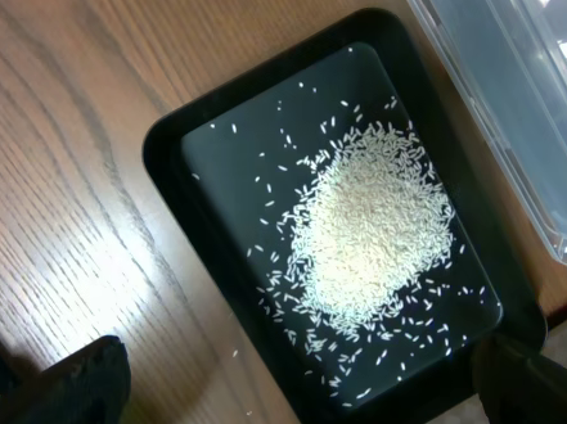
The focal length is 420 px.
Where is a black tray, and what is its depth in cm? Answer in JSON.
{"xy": [356, 62], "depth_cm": 30.0}
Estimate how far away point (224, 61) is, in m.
0.294
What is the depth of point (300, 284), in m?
0.314
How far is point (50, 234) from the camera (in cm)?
29.7
